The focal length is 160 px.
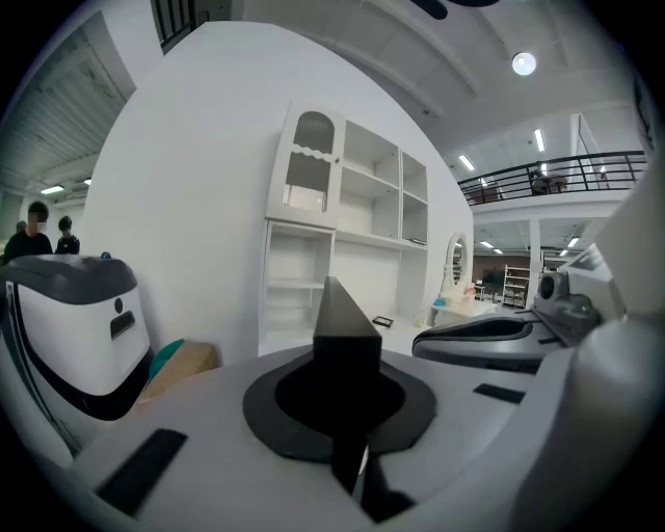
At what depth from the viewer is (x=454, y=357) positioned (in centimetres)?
7.8

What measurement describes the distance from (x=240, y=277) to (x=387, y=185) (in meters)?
0.940

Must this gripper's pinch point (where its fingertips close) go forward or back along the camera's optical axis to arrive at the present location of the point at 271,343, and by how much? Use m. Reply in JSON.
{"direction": "forward", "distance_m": 0.500}

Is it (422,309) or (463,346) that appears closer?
(463,346)

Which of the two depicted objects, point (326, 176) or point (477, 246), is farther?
point (477, 246)

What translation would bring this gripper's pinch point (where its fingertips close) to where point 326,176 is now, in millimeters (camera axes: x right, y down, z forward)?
(-38, -448, 524)

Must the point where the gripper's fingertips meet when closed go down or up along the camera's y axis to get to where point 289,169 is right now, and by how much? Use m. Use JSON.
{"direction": "up", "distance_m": 0.443}

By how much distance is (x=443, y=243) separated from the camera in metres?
1.518

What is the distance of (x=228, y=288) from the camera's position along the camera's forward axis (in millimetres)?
708

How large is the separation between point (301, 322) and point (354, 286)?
41.0cm

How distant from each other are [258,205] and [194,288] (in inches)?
21.33

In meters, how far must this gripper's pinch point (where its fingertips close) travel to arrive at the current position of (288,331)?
0.718

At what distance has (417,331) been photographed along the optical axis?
84.8 centimetres

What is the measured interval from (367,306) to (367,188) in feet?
2.540

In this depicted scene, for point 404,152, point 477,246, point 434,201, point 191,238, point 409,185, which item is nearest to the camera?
point 191,238

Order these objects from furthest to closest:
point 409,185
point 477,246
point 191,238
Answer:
point 477,246 > point 409,185 > point 191,238

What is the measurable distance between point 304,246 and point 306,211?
28.5 cm

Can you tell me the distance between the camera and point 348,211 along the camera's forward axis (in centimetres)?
96.9

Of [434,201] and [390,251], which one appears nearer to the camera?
[390,251]

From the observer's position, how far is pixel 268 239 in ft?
1.856

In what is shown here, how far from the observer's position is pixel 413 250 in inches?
41.78

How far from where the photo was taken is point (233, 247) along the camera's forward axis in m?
0.712

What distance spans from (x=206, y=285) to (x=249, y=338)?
36.4 cm

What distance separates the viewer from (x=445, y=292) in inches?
59.62

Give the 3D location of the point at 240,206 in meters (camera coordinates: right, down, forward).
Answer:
(-0.482, -0.308, 0.714)

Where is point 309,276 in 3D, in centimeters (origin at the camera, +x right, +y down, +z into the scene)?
(-13.9, 6.4, 87.7)

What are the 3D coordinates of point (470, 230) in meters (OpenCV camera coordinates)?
(2.088, -0.544, 1.924)
